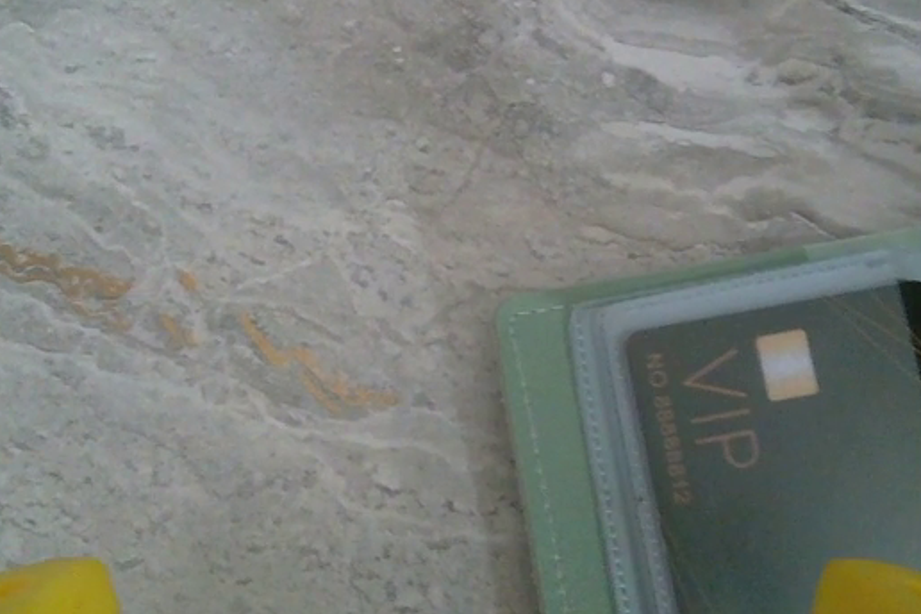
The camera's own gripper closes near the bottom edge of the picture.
the dark credit card from fingertips, gripper axes (meters; use signs: + is left and up and forward): (-0.056, 0.008, 0.029)
gripper lateral delta to the sage-green card holder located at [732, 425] (meters; positive means left): -0.045
gripper advance to level with the sage-green card holder (meters): 0.030
